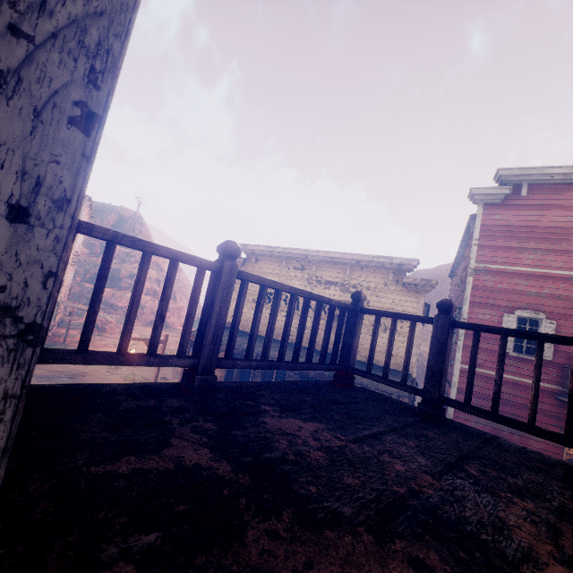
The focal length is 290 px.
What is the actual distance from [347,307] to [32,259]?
2.96 meters

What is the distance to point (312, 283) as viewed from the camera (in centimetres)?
1410

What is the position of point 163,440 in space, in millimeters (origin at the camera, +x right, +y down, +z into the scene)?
(-548, 684, 1275)

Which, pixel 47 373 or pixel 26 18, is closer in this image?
pixel 26 18

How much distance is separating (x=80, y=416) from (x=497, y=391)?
9.49ft

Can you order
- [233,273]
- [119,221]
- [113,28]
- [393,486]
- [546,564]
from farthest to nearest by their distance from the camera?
1. [119,221]
2. [233,273]
3. [393,486]
4. [546,564]
5. [113,28]

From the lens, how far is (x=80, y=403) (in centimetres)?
146

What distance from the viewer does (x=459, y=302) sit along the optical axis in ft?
43.6

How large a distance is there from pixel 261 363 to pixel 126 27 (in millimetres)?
2199

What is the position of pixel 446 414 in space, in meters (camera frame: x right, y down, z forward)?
(6.43, 5.13, 11.52)

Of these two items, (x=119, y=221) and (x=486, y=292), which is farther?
(x=119, y=221)

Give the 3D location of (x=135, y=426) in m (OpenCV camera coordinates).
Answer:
(-0.71, 0.66, 1.34)

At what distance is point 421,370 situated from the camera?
3086 cm

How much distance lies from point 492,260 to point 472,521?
41.1ft

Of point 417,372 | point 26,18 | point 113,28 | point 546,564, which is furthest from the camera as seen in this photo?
point 417,372

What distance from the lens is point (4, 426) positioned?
61 centimetres

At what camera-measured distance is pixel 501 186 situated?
11141mm

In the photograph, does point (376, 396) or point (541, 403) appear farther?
point (541, 403)

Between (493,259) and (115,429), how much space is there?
43.8 feet

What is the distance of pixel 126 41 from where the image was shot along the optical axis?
724 millimetres

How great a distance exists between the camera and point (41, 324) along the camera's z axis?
646mm

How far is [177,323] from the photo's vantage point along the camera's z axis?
45.3 meters

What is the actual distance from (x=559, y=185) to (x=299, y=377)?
504 inches
